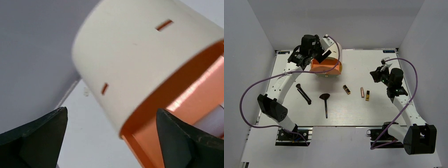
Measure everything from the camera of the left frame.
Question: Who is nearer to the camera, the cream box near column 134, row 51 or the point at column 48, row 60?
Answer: cream box near column 134, row 51

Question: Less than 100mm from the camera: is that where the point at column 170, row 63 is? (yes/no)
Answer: no

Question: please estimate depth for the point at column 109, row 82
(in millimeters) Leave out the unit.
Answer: 238

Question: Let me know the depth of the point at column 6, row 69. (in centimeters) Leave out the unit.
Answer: 45.9

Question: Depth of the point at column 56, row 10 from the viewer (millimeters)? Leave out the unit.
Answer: 429

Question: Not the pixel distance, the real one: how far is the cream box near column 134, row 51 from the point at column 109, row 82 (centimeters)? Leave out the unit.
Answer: 5.4

